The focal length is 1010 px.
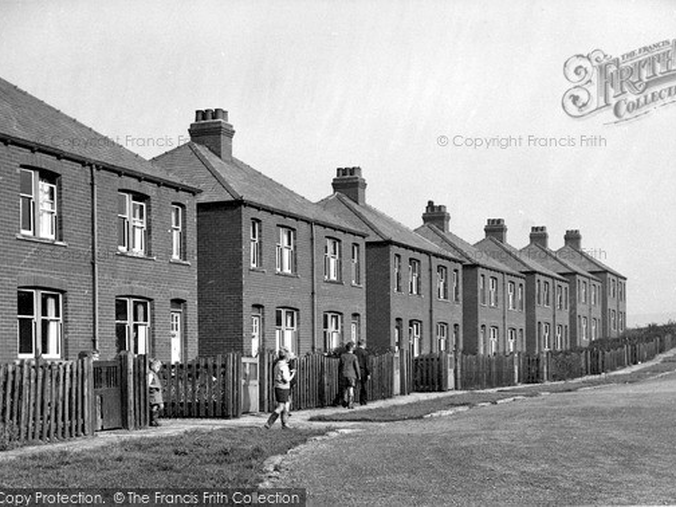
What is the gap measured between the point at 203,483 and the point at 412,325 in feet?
120

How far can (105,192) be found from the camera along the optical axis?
2602 centimetres

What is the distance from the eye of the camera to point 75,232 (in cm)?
2467

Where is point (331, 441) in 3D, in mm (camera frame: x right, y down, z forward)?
(-99, 3081, 16532)

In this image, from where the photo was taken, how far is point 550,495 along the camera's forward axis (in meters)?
10.5

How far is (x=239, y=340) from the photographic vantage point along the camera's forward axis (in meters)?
31.8

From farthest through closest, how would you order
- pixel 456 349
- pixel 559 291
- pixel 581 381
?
pixel 559 291 → pixel 456 349 → pixel 581 381

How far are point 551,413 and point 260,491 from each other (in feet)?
40.3

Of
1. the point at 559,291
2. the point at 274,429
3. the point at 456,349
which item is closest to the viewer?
the point at 274,429

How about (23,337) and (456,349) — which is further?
(456,349)

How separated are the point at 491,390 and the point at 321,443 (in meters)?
20.5

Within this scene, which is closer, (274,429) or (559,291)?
(274,429)

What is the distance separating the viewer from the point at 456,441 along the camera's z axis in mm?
15647

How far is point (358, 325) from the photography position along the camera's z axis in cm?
4115

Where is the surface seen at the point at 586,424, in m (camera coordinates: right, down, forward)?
(4.49, 3.09, 18.24)

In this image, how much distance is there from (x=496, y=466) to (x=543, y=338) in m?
58.2

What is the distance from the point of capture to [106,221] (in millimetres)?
25969

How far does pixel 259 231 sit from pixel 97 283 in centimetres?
892

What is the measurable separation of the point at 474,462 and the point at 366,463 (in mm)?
1396

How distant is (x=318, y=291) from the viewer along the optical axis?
3719cm

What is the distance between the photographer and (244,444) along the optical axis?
15430 mm

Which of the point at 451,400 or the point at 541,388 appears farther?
the point at 541,388

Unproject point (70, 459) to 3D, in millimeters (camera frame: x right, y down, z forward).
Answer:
(-3444, 2650, 13034)
